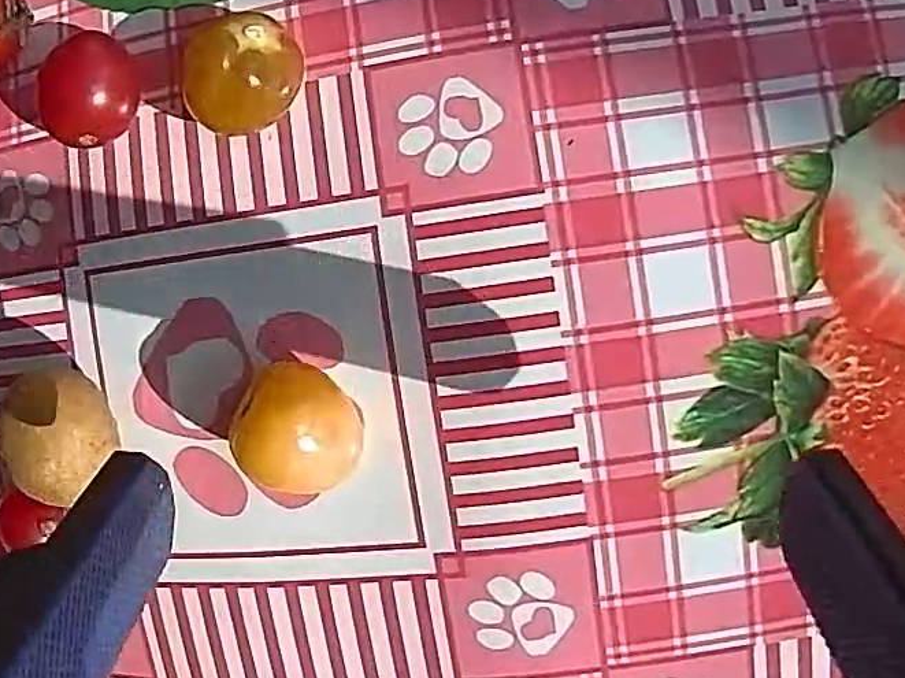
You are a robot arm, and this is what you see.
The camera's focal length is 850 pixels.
the yellow tomato at pixel (x=238, y=63) observed depth - 5.7in
sensor-to-red tomato at pixel (x=86, y=82) distance - 5.9in
grip width for the yellow tomato at pixel (x=238, y=63) - 0.9in
the dull yellow fruit at pixel (x=56, y=428) camera distance - 5.7in
